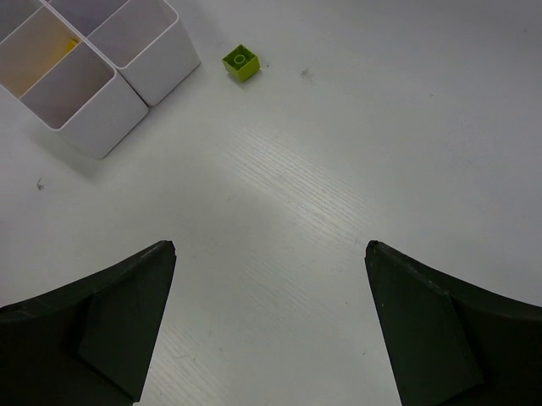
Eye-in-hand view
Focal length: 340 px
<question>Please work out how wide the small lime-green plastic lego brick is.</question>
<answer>0.036 meters</answer>
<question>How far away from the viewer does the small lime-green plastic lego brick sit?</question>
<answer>0.393 meters</answer>
